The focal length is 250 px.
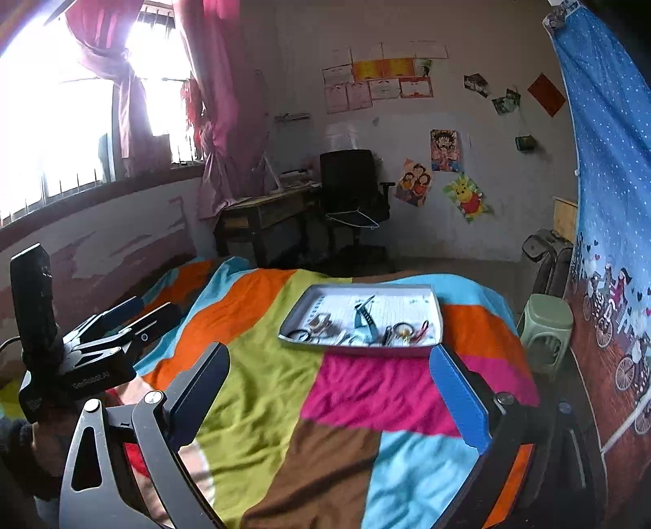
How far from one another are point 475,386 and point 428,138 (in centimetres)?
222.1

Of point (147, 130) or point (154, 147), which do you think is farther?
point (154, 147)

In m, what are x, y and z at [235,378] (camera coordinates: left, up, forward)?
(0.185, -0.209, 0.450)

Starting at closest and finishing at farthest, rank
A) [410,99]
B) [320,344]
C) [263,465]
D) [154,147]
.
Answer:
[263,465] → [320,344] → [154,147] → [410,99]

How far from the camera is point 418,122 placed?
5.693ft

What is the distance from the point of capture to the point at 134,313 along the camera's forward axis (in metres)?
0.208

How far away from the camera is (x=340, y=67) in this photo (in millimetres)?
1718

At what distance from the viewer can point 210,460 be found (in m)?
0.289

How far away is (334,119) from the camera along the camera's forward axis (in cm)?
197.2

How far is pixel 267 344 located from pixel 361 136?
2.024 m

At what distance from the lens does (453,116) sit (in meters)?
1.596

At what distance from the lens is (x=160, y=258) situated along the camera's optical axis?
43.07 inches

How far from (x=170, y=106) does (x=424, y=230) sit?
222.3cm

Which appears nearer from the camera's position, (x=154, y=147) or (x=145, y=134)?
(x=145, y=134)

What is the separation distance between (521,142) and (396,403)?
2.252 meters

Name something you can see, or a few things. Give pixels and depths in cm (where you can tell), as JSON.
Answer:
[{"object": "window", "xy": [61, 122]}, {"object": "pink curtains", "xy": [220, 102], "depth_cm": 126.2}]

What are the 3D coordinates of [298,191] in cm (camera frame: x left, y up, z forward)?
(19.8, 57.3, 166.7)

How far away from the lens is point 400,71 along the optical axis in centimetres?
156.9
